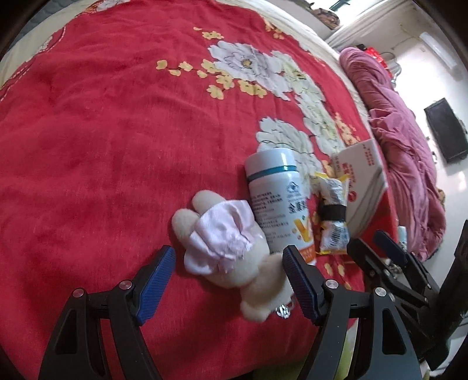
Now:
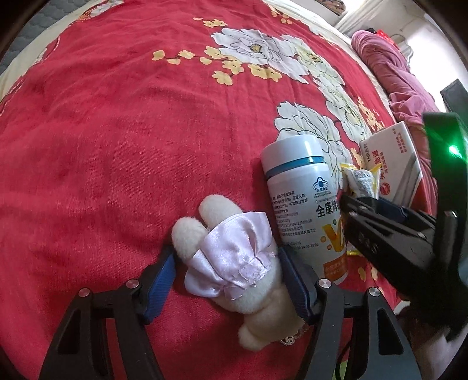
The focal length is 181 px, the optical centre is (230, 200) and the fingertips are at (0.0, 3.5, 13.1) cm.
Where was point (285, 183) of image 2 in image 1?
[264, 185]
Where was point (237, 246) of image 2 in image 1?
[225, 225]
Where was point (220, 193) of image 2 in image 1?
[210, 189]
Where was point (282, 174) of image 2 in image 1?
[262, 178]
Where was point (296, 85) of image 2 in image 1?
[278, 102]
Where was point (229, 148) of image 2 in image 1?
[217, 155]
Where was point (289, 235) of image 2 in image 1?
[266, 227]
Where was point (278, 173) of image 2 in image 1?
[258, 177]
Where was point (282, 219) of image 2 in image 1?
[261, 214]
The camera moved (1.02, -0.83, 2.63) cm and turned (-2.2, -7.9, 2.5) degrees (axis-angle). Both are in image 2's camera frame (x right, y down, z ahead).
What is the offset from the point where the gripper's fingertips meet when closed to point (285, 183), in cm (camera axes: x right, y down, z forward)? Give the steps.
In image 1: (264, 185)
Lens distortion: small
Without the rotation = (264, 185) rotated by (2.2, 7.9, -2.5) degrees = (290, 175)
Disparity in y = 175 − 183 = -8 px, too small to triangulate
Depth by eye ≈ 11.3 cm
Right of the camera = (x − centre x) × depth / focal length = (285 − 230) × 11.3 / 181 = 3.4 cm
Down from the camera = (y − centre y) × depth / focal length = (183 − 200) × 11.3 / 181 = -1.1 cm
From the fingertips = (right, down, depth) − fingertips = (3.4, -1.1, 11.3) − (0.0, 3.5, 13.1) = (3.4, -4.6, -1.8) cm
Is that point where the fingertips would close? no
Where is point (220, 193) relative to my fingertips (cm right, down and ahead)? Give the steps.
In image 1: (210, 189)
Lens distortion: small
Without the rotation = (210, 189) rotated by (2.2, 7.9, -2.5) degrees = (234, 182)
Disparity in x = 234 − 220 = 14 px
Pixels from centre = 234 − 230 = 4 px
Depth = (focal length × move right − pixels from centre × move ahead) / disparity = (181 × 1.02 − 4 × 2.63) / 14 = (184.62 − 10.52) / 14 = 174.1 / 14 = 12.4 cm
Right of the camera = (x − centre x) × depth / focal length = (220 − 230) × 12.4 / 181 = -0.7 cm
Down from the camera = (y − centre y) × depth / focal length = (193 − 200) × 12.4 / 181 = -0.5 cm
From the fingertips = (right, down, depth) − fingertips = (-0.7, -0.5, 12.4) − (0.0, 3.5, 13.1) = (-0.7, -4.0, -0.7) cm
Is that point where the fingertips would close? no
